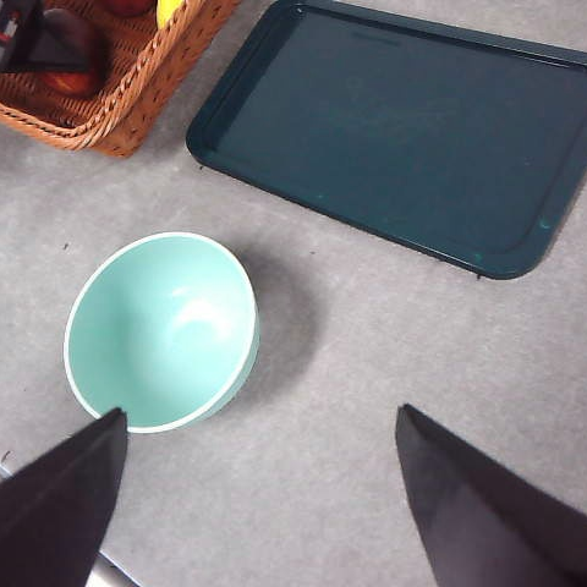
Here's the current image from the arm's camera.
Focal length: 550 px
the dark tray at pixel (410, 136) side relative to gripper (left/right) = Right.
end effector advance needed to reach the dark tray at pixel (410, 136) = 280 mm.
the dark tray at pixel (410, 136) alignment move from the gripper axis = Right 100 mm, up 35 mm.
